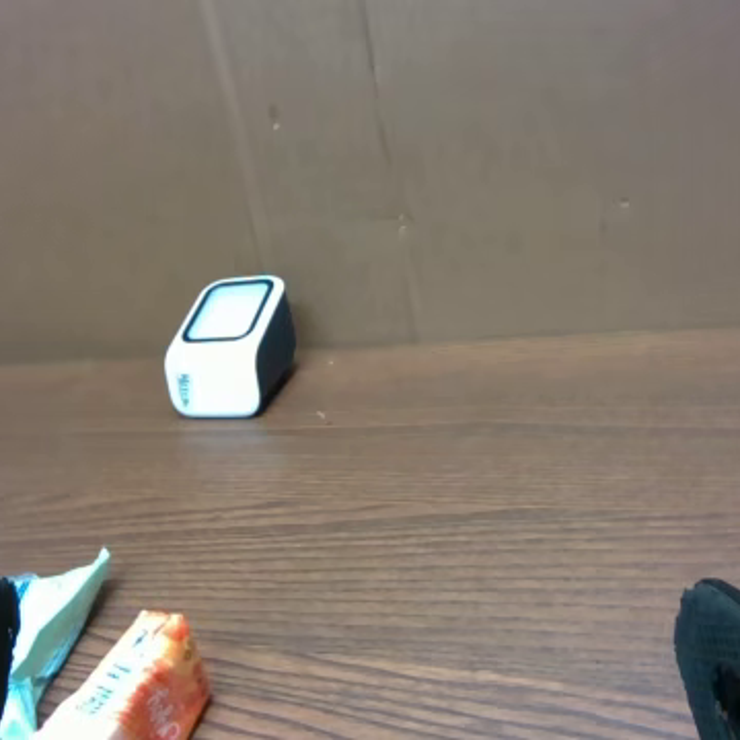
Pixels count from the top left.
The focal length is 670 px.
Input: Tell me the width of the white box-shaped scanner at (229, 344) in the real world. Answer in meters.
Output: 0.114 m
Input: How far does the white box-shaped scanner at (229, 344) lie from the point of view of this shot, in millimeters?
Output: 563 mm
